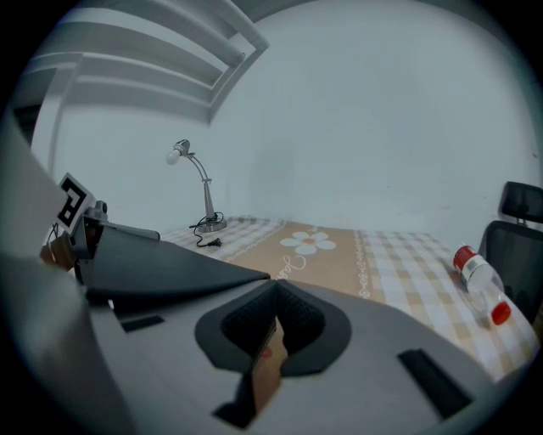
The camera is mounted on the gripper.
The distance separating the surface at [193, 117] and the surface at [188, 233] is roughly 78.1 cm.
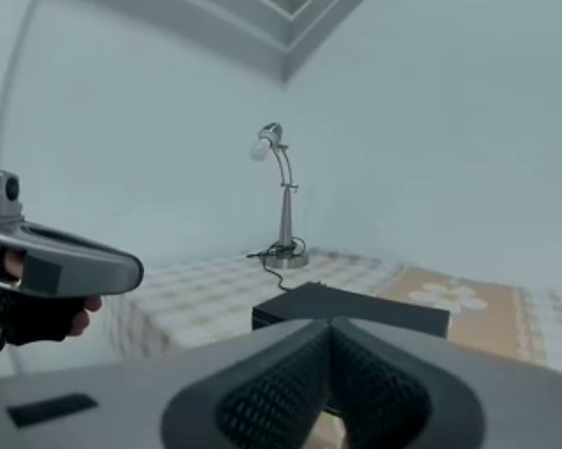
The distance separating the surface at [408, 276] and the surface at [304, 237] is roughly 44.4 cm.
